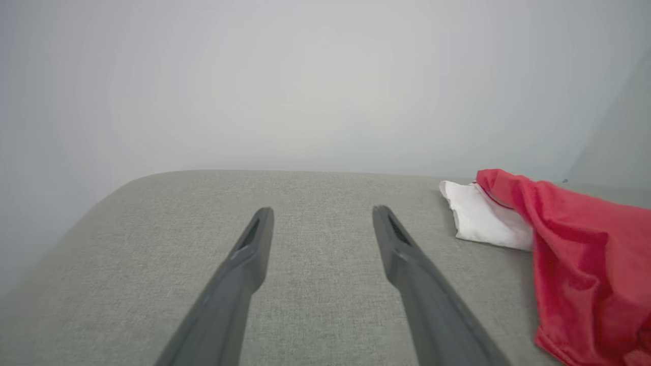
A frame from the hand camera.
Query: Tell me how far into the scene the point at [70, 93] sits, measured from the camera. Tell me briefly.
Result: Close to 441 millimeters.
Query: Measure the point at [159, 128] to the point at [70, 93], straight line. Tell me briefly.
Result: Around 163 millimeters, point to point.
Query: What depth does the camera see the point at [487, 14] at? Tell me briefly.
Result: Looks like 435 millimeters.
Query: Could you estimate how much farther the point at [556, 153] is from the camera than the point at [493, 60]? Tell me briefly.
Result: Something like 121 millimeters.
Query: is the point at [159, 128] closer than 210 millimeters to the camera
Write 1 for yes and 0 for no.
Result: 0
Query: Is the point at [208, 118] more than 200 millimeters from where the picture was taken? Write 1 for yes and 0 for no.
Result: 1
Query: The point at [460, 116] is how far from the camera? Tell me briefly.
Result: Looks like 526 millimeters.
